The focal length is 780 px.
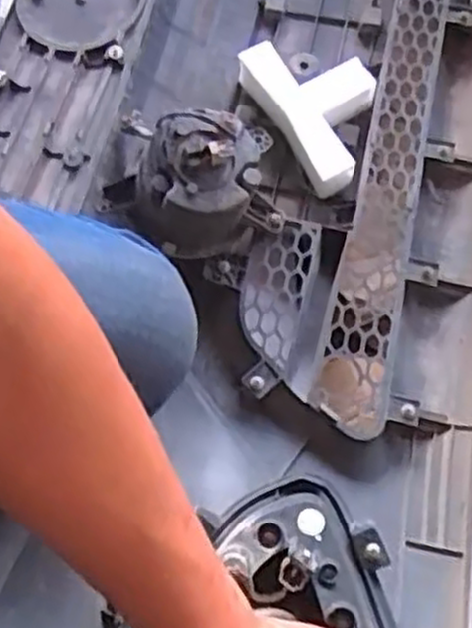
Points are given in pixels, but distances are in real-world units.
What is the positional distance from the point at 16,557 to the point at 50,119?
439 millimetres

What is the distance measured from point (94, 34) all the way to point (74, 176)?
185 millimetres

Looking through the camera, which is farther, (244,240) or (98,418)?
(244,240)

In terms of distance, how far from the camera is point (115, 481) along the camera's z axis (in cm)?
37.8

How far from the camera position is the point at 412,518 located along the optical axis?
689 mm

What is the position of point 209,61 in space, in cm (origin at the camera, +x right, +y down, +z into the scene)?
(-3.0, -28.9, 87.2)

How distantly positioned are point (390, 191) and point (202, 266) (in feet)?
0.70

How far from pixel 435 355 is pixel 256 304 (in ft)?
0.58

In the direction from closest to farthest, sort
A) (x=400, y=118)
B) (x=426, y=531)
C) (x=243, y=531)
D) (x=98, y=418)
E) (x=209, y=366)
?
(x=98, y=418) < (x=243, y=531) < (x=426, y=531) < (x=209, y=366) < (x=400, y=118)

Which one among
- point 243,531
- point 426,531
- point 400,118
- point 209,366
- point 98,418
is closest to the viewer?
point 98,418

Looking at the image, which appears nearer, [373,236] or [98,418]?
[98,418]

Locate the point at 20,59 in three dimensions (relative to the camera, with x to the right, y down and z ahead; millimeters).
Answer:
(-234, -277, 823)

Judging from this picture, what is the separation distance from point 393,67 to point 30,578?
626 millimetres

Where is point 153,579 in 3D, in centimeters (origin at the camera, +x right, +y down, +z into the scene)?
(-4.2, 13.5, 40.9)

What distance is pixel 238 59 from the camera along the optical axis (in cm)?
85.3

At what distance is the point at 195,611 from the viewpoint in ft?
1.38

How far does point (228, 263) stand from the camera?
0.76 metres

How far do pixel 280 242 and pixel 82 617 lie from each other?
37.9 centimetres

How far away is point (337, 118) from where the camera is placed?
825mm

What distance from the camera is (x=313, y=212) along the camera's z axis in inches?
31.33

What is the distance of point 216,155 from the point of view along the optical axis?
0.68 meters

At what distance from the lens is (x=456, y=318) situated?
2.502 ft
